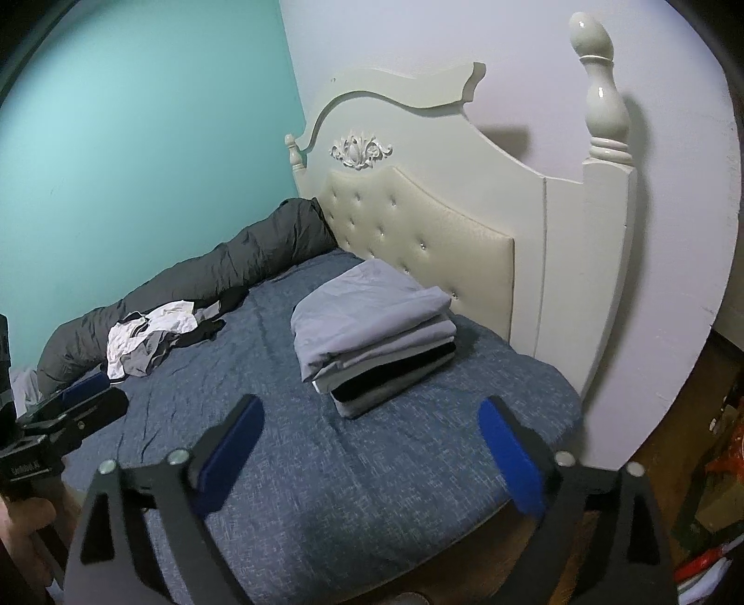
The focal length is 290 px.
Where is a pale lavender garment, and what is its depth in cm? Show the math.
Pixel: (370, 303)
Edge pixels: (294, 342), (415, 281)
Apparent span = √((415 - 294)² + (342 - 281)²) = 136 px
Actual span ≈ 24.1 cm
Distance = focal length · actual span / apparent span = 290 · 24.1 / 136 = 51.4 cm
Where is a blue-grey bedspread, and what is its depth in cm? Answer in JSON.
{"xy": [334, 505], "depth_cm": 34.5}
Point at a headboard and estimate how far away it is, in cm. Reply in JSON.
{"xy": [528, 251], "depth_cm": 40.2}
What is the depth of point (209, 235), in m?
1.201
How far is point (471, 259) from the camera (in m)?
0.512
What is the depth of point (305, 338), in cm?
45.6
